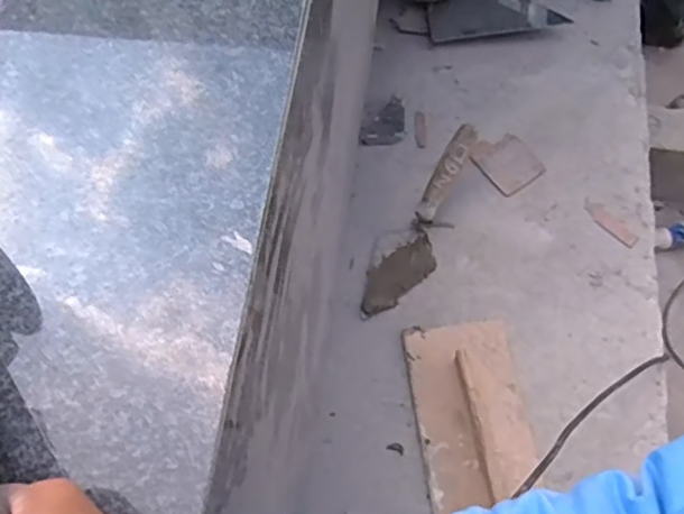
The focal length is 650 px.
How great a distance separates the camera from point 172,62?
1.431 feet

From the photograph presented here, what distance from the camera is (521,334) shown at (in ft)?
2.660

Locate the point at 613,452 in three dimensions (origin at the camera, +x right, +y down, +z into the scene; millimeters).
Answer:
(316, 227, 758)

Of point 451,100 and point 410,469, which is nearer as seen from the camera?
point 410,469

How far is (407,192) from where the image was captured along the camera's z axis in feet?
3.000

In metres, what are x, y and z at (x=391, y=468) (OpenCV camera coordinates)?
(0.058, 0.247, 0.762)

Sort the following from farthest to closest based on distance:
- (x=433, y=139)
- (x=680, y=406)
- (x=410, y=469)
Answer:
(x=680, y=406)
(x=433, y=139)
(x=410, y=469)

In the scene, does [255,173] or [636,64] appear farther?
[636,64]

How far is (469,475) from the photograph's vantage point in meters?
0.745

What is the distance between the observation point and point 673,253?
4.807ft

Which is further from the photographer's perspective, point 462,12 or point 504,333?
point 462,12

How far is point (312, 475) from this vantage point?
0.767 m

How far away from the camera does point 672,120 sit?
1404 millimetres

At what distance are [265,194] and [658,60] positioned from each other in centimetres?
165.9

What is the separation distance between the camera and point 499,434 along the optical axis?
0.755 meters

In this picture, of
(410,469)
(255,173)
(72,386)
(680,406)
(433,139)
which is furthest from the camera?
(680,406)

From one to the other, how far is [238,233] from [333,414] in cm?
45.9

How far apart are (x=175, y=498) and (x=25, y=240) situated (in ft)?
0.585

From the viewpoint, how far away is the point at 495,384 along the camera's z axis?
780 mm

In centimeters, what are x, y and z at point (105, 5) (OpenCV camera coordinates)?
(-16.7, -17.8, 46.1)

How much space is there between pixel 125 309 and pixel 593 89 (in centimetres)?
82.3

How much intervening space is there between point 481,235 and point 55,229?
0.601m

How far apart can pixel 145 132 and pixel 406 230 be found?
0.509m
